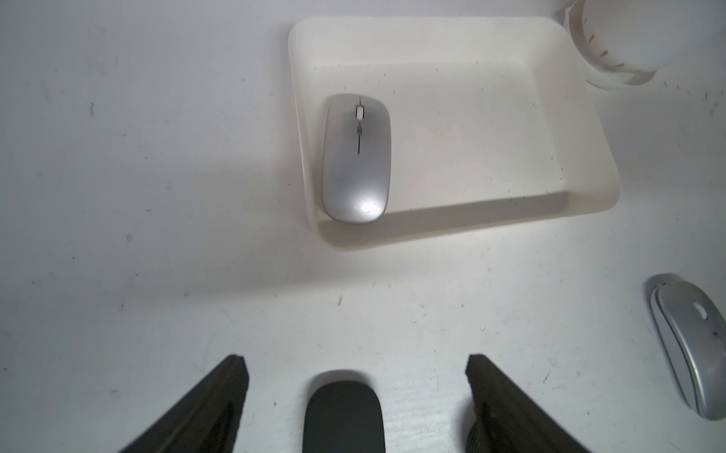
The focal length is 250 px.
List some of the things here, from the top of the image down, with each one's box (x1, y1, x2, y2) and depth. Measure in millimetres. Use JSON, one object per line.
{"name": "white plastic tray", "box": [289, 17, 620, 248], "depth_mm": 265}
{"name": "silver computer mouse", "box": [321, 94, 391, 223], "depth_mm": 208}

